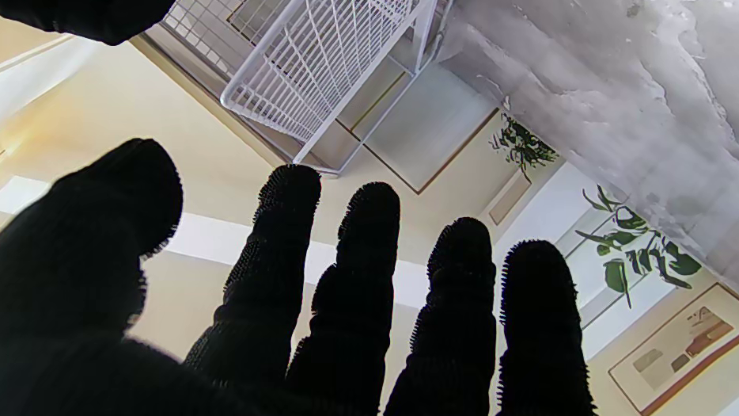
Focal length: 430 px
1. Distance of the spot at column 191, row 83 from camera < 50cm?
yes
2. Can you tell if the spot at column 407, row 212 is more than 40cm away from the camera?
yes
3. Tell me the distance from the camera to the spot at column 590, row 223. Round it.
55cm
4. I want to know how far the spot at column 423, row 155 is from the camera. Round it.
52cm
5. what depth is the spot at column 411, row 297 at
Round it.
51cm
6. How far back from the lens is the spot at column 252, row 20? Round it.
54cm
